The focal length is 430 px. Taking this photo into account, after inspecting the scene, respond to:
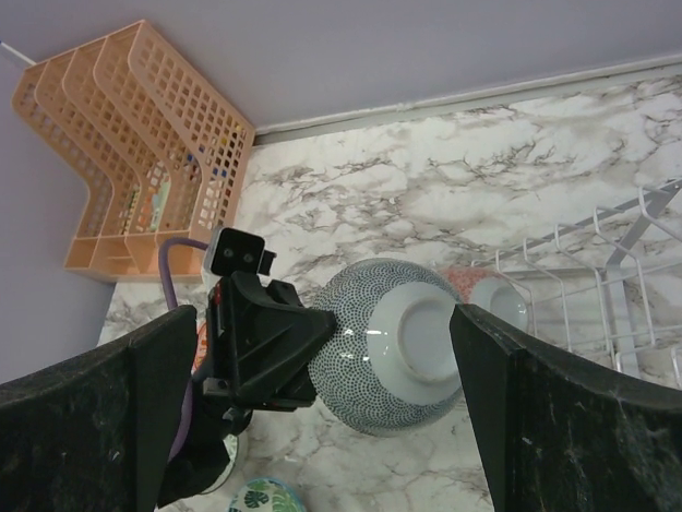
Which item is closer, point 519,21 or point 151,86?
point 519,21

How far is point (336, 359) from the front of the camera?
0.250 m

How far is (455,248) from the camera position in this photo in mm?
578

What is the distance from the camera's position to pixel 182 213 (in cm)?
78.3

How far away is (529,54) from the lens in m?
0.578

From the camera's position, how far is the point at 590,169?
0.534m

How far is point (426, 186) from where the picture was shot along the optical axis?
633 mm

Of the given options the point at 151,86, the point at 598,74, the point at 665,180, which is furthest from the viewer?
the point at 151,86

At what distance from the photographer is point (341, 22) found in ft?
1.917

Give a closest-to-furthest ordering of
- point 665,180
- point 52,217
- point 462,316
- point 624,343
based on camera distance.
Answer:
point 462,316
point 624,343
point 665,180
point 52,217

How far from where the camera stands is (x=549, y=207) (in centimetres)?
54.1

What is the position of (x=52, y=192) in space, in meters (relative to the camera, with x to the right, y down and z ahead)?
(-0.553, -0.121, 0.818)

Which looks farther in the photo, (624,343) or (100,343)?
(100,343)

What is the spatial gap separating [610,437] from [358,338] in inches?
7.26

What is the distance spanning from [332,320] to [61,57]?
757mm

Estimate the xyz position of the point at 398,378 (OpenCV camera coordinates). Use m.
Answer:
(0.032, 0.067, 0.236)

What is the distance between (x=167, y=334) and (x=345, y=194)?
1.926ft

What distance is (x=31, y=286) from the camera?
2.561ft

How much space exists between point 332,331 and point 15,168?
799 millimetres

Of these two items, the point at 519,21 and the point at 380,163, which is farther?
the point at 380,163

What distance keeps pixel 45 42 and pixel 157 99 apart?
0.882ft

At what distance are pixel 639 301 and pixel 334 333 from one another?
0.391m

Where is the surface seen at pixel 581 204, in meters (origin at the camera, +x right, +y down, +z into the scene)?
(0.296, -0.063, 0.525)
